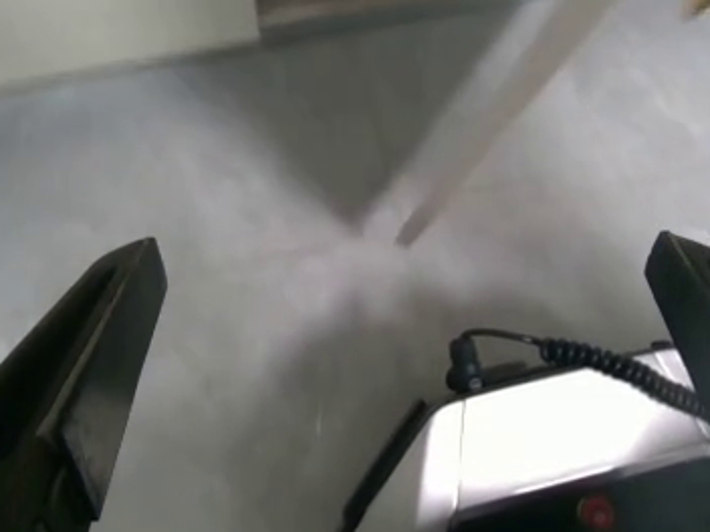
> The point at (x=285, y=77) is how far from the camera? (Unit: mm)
Roughly 829 mm.
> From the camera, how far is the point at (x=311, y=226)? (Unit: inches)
Roughly 31.5 in.
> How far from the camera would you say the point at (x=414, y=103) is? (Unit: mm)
Roughly 838 mm.
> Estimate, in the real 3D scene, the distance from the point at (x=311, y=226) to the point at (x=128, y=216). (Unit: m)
Roughly 0.219 m.
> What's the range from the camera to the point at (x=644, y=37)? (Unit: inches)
Roughly 34.9 in.
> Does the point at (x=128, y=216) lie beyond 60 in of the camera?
No.
